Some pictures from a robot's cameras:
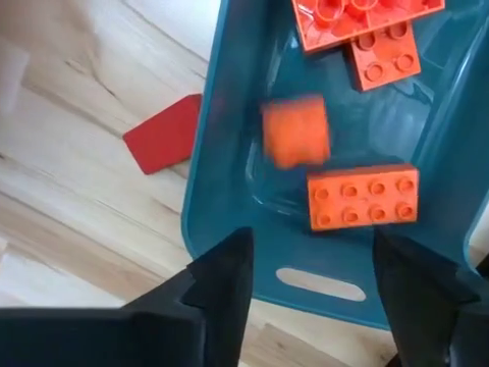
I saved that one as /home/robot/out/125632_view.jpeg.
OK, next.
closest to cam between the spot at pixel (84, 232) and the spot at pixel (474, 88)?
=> The spot at pixel (474, 88).
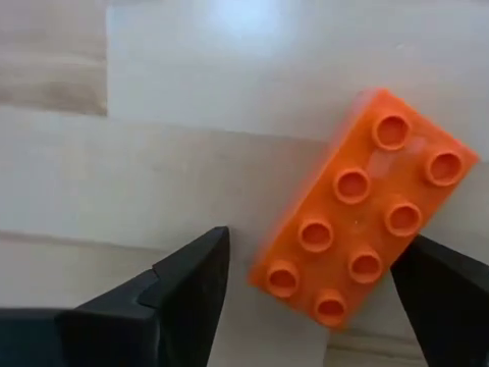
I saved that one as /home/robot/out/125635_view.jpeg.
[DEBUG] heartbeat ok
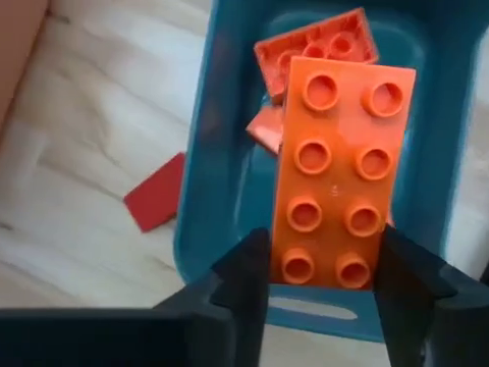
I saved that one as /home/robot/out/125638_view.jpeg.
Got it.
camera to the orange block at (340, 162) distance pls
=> 8.5 cm.
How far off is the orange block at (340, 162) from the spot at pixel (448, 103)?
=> 15.2 cm.
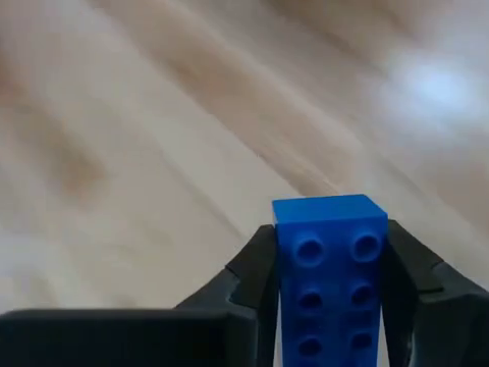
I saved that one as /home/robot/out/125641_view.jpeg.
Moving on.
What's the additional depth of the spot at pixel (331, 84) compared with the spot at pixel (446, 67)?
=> 2.6 cm.
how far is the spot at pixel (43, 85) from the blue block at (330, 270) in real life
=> 29.3 cm.
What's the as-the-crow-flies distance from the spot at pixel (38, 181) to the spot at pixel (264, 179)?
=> 20.4 cm.
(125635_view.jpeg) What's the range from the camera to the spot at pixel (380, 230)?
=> 7.8 cm.
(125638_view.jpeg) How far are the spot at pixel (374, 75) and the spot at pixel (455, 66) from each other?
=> 15.3 cm.
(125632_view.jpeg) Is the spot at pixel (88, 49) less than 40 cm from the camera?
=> Yes.
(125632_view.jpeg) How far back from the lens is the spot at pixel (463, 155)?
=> 17.5 cm.
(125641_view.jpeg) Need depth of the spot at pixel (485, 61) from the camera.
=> 14.2 cm.
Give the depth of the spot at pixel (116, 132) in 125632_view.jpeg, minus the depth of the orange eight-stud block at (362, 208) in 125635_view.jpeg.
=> 14.2 cm.
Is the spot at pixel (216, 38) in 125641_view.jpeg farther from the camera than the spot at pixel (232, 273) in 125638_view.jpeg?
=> Yes.
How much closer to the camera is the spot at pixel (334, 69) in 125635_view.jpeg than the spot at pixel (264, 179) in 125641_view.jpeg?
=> 9.9 cm.
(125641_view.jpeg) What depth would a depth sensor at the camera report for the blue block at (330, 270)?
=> 8.4 cm.
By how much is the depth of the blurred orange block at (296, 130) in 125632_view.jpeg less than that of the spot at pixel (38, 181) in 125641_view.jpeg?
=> 11.7 cm.
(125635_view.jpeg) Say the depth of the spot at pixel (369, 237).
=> 7.9 cm.
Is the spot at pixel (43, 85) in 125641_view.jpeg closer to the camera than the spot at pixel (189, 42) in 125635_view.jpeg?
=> No.
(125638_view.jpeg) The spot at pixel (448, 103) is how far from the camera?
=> 19.1 cm.
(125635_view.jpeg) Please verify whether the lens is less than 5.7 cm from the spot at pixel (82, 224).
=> No.
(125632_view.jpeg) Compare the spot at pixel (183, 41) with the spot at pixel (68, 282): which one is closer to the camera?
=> The spot at pixel (183, 41).
